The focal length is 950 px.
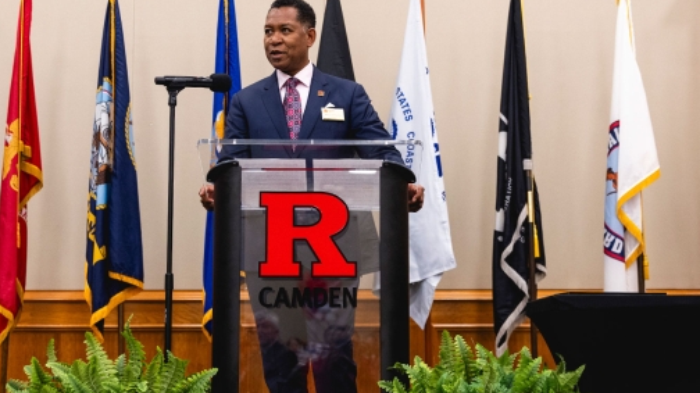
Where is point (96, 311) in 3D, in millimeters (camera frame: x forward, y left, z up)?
(4326, 1167, -531)

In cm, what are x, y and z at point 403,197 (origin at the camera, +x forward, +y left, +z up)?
(261, -15, 0)

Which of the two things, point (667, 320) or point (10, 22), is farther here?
point (10, 22)

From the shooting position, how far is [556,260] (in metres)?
4.92

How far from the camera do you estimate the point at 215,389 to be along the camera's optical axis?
8.16 ft

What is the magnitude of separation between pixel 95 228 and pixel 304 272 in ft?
7.22

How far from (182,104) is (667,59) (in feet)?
8.32

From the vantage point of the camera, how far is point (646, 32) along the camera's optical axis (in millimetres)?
5032

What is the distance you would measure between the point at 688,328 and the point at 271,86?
6.18 feet

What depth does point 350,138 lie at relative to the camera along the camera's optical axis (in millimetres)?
3570

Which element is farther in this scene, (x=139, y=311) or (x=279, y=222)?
(x=139, y=311)

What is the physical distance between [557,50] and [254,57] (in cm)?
158

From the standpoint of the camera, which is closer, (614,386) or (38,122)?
(614,386)

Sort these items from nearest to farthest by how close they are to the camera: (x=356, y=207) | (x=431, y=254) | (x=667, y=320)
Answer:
(x=667, y=320) < (x=356, y=207) < (x=431, y=254)

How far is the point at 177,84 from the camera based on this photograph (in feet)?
10.8

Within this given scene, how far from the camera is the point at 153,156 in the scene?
191 inches

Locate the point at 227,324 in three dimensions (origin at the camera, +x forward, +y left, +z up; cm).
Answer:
(250, 33, -34)

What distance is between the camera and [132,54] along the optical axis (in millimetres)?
4899

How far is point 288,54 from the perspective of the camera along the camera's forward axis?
3.56 m

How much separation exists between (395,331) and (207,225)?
2.08 m

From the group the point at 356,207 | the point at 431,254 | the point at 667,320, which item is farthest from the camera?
the point at 431,254

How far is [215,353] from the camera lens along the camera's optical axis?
2518 millimetres

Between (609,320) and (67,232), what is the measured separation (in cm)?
331
